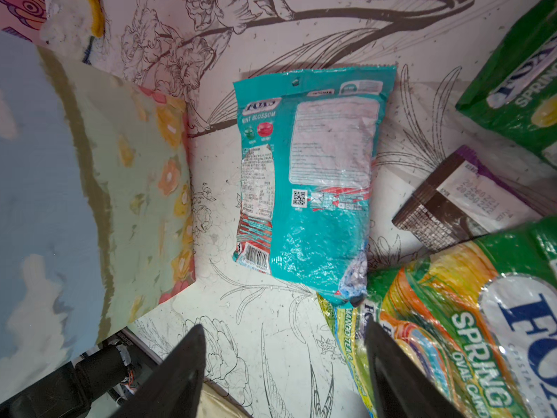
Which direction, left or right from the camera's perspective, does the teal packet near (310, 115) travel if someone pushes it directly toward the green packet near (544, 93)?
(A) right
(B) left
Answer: A
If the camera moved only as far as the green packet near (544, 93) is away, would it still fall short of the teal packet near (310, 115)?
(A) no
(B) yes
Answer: B
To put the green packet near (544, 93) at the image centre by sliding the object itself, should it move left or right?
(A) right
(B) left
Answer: B
